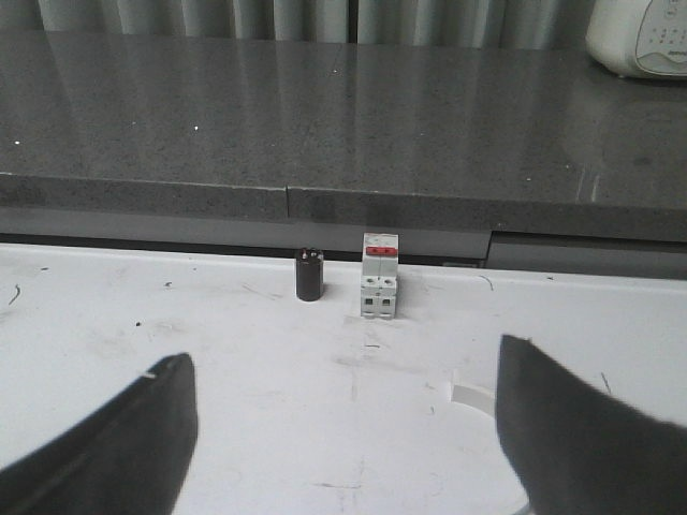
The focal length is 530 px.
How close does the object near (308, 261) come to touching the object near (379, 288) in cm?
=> 4.1
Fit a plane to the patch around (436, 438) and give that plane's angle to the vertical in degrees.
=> 90
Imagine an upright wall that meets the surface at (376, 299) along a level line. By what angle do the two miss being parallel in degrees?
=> 1
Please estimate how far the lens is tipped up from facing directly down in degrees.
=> 54
